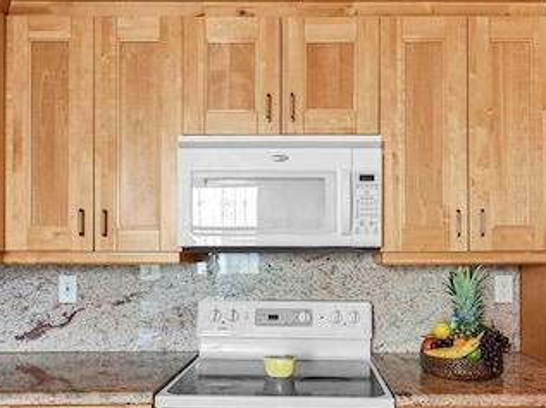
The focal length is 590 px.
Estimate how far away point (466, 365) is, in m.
2.08
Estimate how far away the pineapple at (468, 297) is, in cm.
241.2
